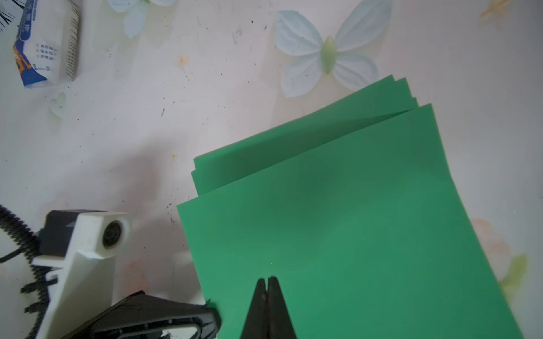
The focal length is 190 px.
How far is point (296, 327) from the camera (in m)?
0.143
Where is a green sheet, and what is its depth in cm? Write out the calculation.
Location: (349, 220)
Edge pixels: (222, 319), (469, 222)
Apparent span = √((469 − 222)² + (319 − 222)²) = 265 px
Actual span ≈ 20.2 cm
Depth = focal length × actual span ÷ apparent span = 190 × 20.2 ÷ 265 = 14.5 cm
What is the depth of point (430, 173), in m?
0.149
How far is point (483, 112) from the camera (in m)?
0.151
